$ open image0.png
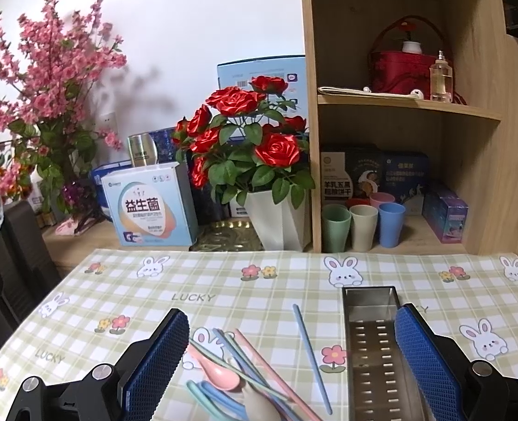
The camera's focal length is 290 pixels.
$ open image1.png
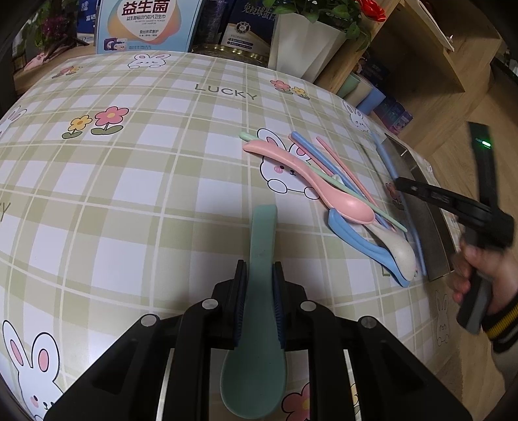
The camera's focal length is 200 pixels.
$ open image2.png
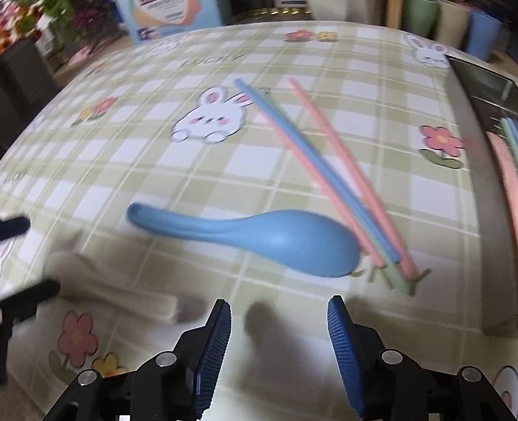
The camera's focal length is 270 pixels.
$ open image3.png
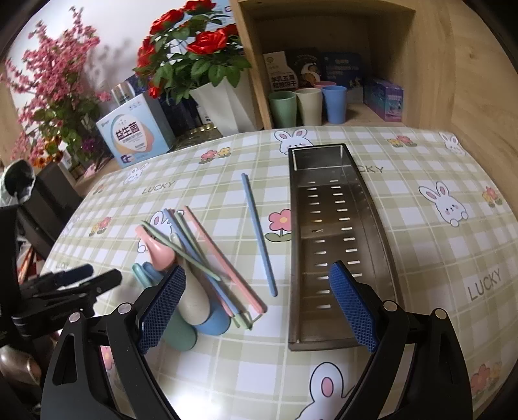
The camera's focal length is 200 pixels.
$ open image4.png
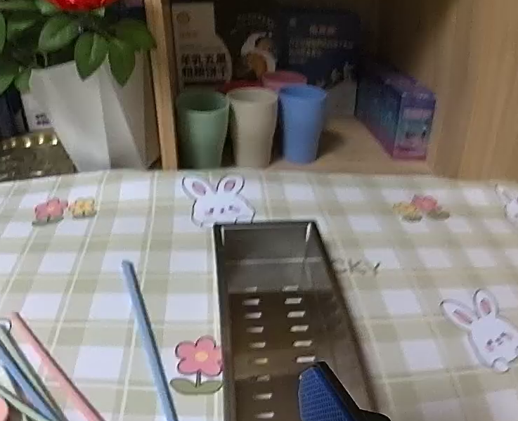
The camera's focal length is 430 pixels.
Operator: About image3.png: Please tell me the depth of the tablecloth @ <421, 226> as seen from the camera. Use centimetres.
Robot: 19.7
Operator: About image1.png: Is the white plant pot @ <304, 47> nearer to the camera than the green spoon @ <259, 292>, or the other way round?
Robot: green spoon
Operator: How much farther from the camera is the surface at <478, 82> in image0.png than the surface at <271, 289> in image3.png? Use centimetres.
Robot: 29.3
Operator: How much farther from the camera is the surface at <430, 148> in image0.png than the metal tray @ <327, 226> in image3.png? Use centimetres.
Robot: 56.0
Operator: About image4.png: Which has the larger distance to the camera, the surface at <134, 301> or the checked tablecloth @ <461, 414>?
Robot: surface at <134, 301>
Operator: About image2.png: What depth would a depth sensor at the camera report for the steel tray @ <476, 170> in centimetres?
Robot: 15.1
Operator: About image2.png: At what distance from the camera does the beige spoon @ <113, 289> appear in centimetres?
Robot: 15.6
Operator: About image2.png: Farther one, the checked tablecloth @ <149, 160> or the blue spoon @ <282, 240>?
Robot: checked tablecloth
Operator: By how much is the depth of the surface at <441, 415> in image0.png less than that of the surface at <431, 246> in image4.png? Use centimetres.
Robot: 40.7
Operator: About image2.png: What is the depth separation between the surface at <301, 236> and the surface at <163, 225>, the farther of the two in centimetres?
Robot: 3.4
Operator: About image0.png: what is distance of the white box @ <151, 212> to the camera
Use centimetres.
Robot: 79.0
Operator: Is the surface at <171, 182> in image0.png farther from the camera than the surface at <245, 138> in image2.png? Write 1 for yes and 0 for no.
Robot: 1
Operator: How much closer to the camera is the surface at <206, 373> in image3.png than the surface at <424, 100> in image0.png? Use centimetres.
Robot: 30.9
